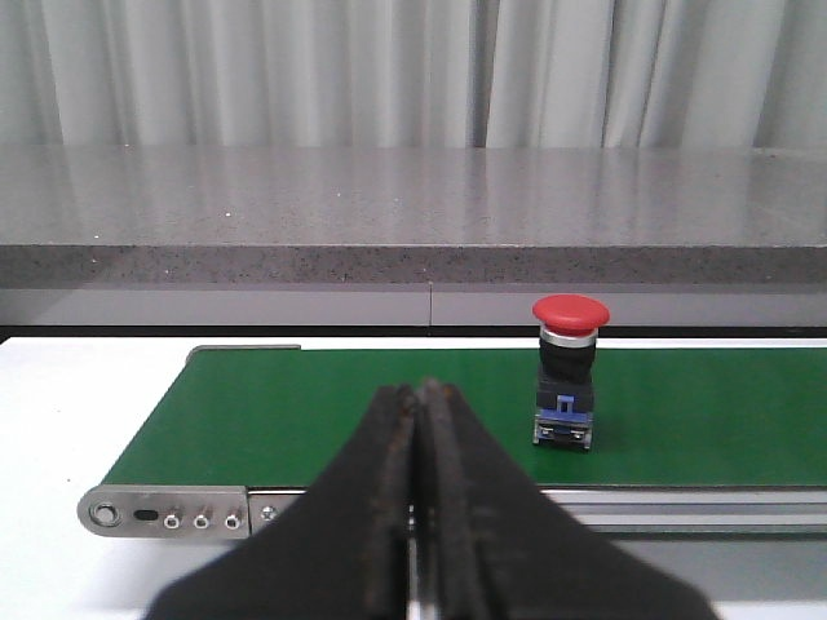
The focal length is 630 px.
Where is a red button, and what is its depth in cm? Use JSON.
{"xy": [566, 315], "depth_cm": 32.1}
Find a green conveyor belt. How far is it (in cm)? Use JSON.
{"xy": [248, 416], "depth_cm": 36.9}
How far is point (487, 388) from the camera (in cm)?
40.1
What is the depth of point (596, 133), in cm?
102.7
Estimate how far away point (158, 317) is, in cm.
62.7
